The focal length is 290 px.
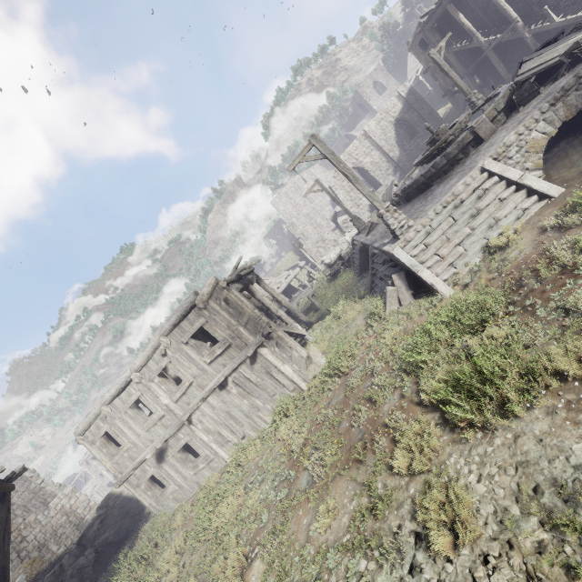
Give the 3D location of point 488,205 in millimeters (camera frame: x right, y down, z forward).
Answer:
(5958, -2589, 8766)

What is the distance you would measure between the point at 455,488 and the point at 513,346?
8.81ft

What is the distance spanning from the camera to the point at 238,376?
1130 centimetres

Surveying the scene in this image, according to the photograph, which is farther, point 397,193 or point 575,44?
point 397,193

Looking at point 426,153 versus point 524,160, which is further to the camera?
point 426,153

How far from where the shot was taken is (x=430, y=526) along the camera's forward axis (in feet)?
12.8

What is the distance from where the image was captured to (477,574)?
3.27 metres

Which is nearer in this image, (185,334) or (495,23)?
(185,334)

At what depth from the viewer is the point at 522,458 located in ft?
12.4

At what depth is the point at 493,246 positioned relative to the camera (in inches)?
313

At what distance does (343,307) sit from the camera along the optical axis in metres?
14.1

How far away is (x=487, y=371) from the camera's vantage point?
15.4 ft

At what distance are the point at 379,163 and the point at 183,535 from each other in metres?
35.6

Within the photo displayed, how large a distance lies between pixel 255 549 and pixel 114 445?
32.1 ft

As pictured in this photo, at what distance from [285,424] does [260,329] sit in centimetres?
377

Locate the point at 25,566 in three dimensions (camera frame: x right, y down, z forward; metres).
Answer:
(-16.10, 16.65, 17.61)

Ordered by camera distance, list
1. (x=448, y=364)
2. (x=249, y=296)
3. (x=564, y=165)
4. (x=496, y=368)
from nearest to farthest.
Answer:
1. (x=496, y=368)
2. (x=448, y=364)
3. (x=564, y=165)
4. (x=249, y=296)

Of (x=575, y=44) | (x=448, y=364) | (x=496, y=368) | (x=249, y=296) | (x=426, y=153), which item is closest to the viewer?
(x=496, y=368)

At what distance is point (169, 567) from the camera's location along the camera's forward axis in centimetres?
863

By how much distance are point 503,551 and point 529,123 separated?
1071 cm

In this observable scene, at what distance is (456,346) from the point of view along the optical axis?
20.7 feet

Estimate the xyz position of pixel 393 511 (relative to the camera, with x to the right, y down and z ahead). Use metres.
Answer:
(1.63, 3.52, 4.64)

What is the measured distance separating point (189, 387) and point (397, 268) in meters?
9.43
